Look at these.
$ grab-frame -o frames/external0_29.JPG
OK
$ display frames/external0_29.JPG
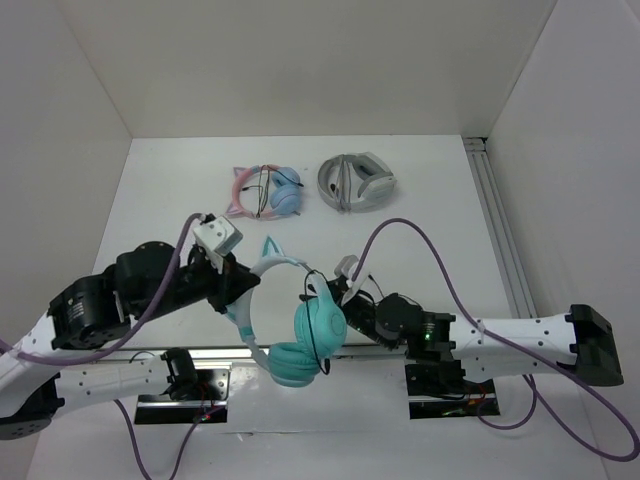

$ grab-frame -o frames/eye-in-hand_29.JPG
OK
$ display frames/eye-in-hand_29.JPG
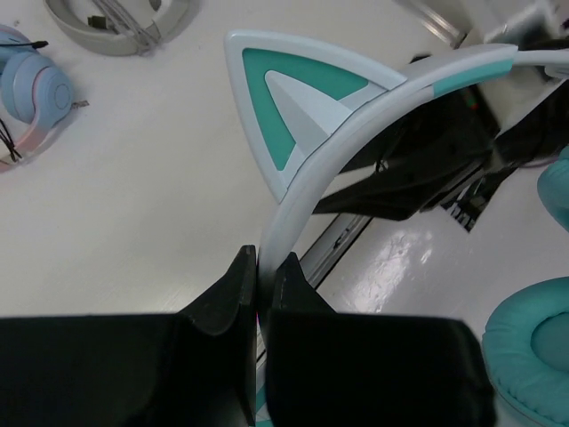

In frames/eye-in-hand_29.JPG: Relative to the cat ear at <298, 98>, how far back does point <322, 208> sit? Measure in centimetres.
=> 15.4
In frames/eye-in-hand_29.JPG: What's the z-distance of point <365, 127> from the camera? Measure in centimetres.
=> 10.6
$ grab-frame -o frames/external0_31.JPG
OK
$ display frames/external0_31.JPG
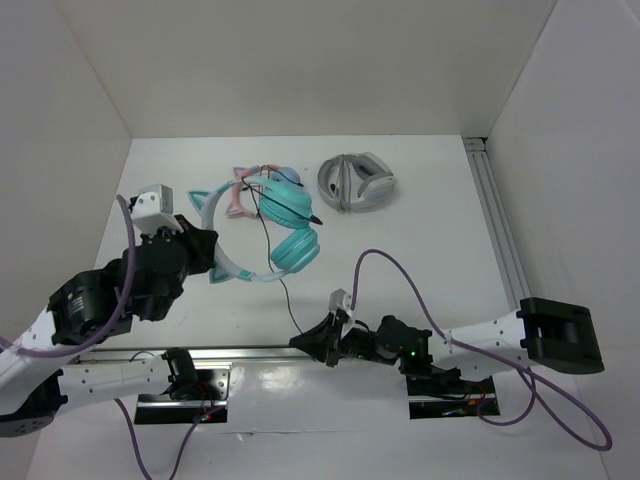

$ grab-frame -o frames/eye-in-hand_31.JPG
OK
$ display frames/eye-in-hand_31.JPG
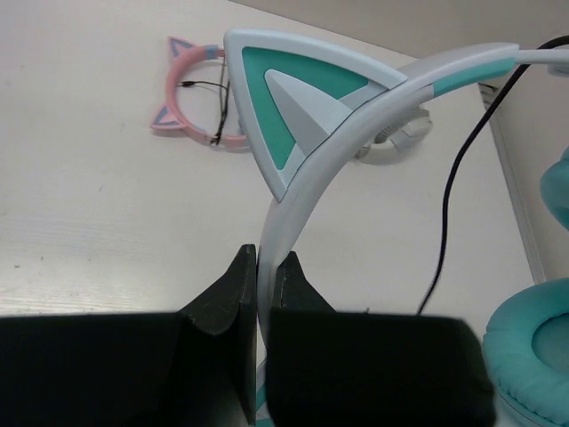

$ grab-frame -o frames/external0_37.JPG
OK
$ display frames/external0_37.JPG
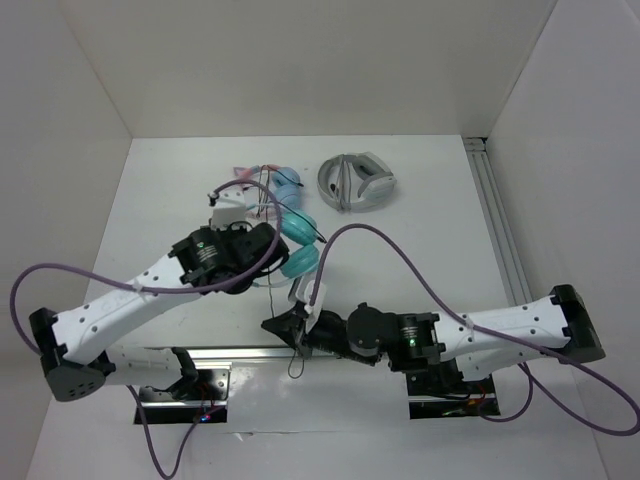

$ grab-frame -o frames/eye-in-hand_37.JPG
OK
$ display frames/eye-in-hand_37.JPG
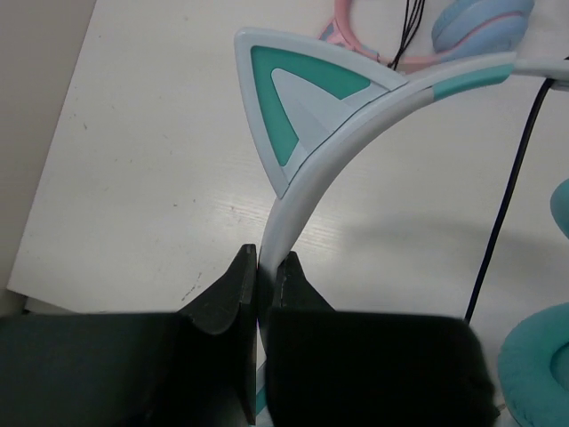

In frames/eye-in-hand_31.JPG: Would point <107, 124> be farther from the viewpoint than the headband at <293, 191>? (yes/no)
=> Yes
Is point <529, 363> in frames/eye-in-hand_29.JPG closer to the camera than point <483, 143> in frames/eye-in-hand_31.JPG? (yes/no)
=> Yes
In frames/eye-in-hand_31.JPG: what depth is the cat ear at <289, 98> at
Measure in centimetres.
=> 10.6
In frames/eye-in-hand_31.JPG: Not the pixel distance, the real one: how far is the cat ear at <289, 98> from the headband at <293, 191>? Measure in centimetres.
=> 2.9
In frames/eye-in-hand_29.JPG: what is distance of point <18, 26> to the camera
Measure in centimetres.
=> 51.2
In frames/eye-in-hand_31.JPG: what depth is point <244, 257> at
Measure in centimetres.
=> 12.7
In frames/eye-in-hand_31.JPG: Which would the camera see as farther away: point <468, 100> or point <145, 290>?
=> point <468, 100>
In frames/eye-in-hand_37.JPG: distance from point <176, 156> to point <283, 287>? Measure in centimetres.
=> 38.1
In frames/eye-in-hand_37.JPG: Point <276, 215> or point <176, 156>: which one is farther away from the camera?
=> point <176, 156>
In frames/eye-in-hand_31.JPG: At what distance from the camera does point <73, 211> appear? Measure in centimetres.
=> 44.5
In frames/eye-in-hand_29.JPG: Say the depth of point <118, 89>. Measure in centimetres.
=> 51.2
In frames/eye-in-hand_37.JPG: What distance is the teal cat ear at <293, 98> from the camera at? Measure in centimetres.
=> 10.6
